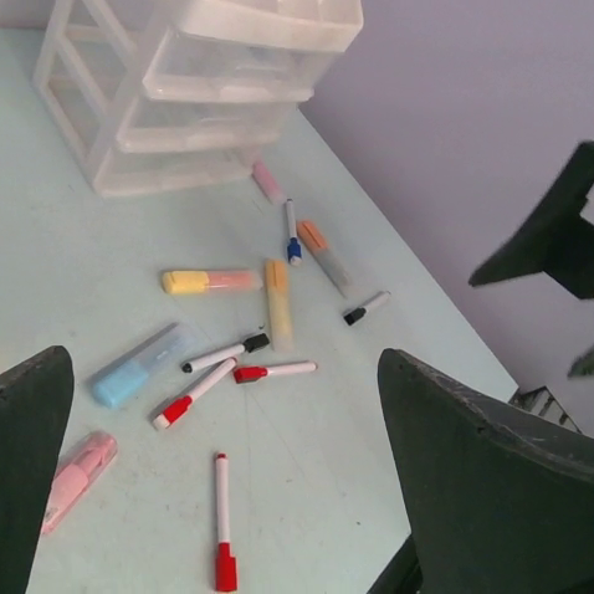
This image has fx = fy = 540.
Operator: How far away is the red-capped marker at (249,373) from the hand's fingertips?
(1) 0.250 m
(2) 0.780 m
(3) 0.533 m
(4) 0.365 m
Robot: (4)
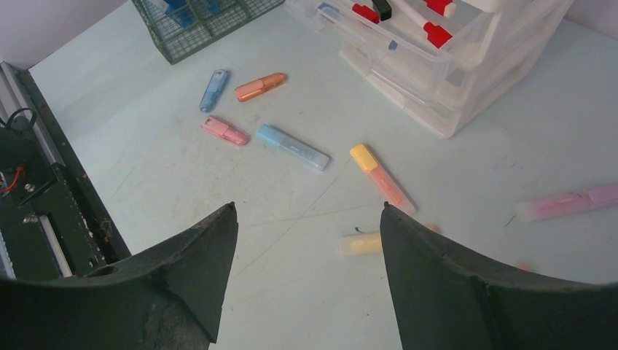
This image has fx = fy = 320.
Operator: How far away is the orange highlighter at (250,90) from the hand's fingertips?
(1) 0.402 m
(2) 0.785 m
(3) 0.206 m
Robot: (1)
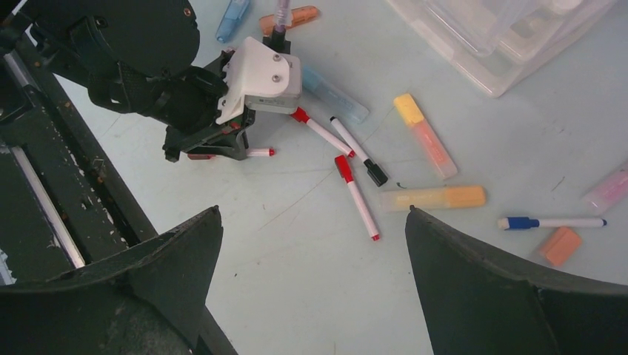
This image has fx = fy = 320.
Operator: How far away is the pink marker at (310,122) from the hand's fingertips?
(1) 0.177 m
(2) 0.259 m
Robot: (2)
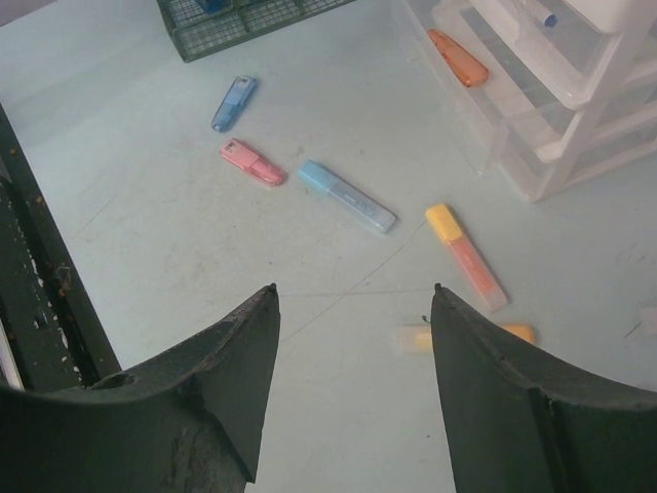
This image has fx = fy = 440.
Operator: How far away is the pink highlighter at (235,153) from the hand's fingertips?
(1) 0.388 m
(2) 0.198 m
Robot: (1)
